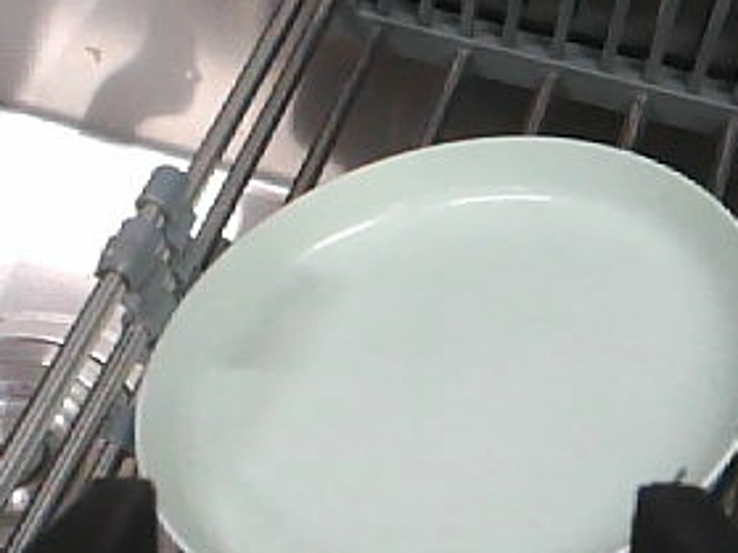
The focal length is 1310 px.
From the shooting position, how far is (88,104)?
2.066 feet

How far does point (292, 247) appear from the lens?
1.389ft

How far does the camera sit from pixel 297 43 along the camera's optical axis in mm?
463

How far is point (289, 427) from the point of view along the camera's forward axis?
386 mm

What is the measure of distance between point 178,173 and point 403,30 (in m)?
0.142

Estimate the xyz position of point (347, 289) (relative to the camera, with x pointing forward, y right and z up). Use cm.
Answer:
(41.4, -0.6, -0.4)

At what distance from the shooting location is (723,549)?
0.101 m

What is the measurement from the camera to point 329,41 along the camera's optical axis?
0.492 meters

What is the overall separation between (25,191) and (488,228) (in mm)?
296

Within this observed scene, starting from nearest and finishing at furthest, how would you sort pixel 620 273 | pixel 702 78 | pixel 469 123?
pixel 620 273, pixel 702 78, pixel 469 123

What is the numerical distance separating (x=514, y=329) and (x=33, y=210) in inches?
12.27

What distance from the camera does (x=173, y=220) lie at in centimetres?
38.8

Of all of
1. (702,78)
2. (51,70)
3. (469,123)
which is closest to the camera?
(702,78)

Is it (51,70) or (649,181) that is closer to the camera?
(649,181)

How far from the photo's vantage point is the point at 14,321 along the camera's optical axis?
1.924 ft

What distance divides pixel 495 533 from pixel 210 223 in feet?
0.454

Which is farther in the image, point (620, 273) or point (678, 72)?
point (678, 72)

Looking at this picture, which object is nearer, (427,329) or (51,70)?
(427,329)

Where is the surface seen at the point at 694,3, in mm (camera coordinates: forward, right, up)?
(457, 116, 97)

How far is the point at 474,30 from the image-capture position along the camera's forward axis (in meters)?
0.494

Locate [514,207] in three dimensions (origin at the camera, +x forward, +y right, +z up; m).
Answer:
(0.415, 0.047, 0.022)

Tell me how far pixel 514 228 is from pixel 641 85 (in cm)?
10.5

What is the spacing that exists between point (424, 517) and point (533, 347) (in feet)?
0.204
